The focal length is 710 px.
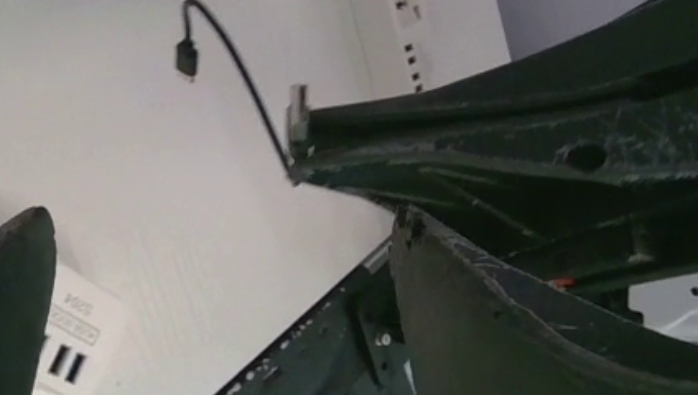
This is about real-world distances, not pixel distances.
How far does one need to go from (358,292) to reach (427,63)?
178 mm

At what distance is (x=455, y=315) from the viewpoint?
0.368ft

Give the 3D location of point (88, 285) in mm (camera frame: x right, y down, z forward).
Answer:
(-116, 40, 304)

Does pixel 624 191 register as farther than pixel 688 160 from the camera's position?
Yes

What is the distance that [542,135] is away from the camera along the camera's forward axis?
194 mm

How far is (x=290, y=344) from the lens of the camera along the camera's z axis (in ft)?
1.497

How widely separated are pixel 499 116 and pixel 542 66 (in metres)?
0.017

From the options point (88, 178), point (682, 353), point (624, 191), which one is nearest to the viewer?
point (682, 353)

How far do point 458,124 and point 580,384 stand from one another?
0.439 feet

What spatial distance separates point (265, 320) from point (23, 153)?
0.190 metres

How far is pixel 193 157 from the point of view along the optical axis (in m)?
0.394

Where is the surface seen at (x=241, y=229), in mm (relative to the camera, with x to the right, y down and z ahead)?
(-66, 19, 425)

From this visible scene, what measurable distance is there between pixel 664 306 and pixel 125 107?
1.118 ft

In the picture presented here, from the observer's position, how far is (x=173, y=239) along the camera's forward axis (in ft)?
1.257

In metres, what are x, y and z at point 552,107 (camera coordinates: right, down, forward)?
(0.053, -0.024, 0.198)

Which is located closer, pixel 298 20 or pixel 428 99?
pixel 428 99

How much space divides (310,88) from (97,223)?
0.191 metres

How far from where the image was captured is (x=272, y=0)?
17.77 inches

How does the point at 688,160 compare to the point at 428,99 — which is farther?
the point at 428,99

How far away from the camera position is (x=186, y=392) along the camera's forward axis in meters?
0.390

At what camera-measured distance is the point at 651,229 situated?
0.208 meters

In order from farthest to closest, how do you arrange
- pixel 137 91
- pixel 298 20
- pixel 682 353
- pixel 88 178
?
pixel 298 20 > pixel 137 91 > pixel 88 178 > pixel 682 353

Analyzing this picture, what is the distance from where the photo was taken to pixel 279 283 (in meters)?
0.451
